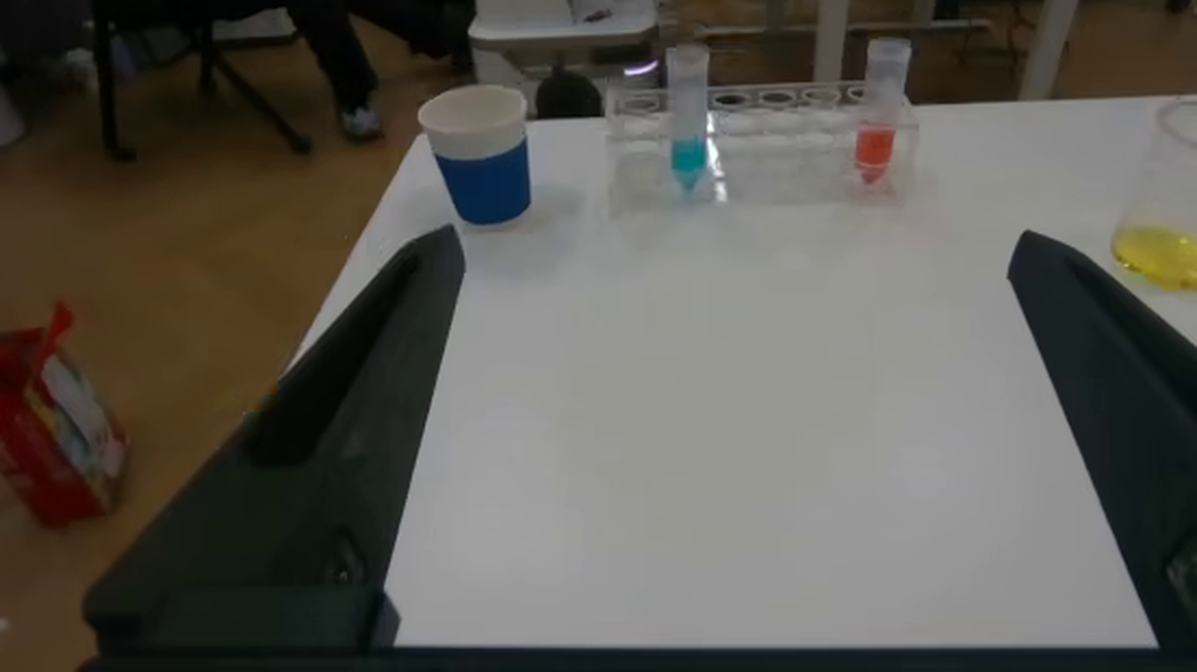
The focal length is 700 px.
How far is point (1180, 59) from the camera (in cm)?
252.5
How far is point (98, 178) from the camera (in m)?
2.086
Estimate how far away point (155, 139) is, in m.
2.264
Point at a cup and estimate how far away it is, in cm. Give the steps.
Location: (473, 115)
Endpoints: (471, 88), (478, 224)
Span in pixels = √((478 − 471)² + (224 − 88)²) = 136 px
Real span ≈ 10.5 cm
Distance = focal length × real span ÷ span in pixels = 700 × 10.5 ÷ 136 = 54.0 cm
